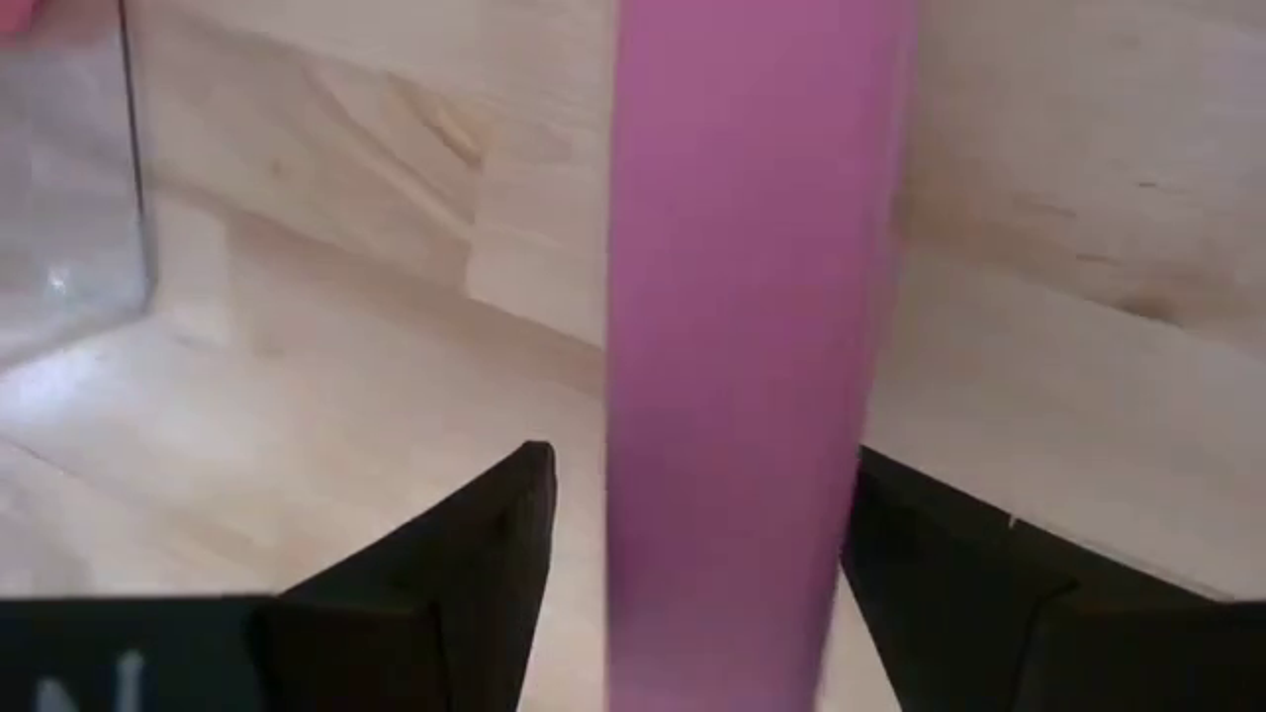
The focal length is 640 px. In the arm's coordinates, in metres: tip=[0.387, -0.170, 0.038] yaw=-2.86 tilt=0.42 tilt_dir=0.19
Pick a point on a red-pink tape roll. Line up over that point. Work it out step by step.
Red-pink tape roll: at (758, 80)
Going straight down, the gripper lands at: (697, 473)
Offset right in the image ≈ 0.013 m
Offset up in the image ≈ 0.060 m
Image right, in the arm's axes = (cos(yaw), sin(yaw)) = (cos(-2.86), sin(-2.86)) = (-0.961, -0.278)
Image up, in the arm's axes = (-sin(yaw), cos(yaw)) = (0.278, -0.961)
Move = offset right × image right + offset up × image up = 0.013 × (-0.961, -0.278) + 0.060 × (0.278, -0.961) = (0.004, -0.061) m
Goal = tip + move = (0.387, -0.170) + (0.004, -0.061) = (0.391, -0.231) m
Distance to move = √(0.004² + (-0.061)²) = 0.061 m
Lined up already (within 0.02 m)? 0.061 ≥ 0.02, so no
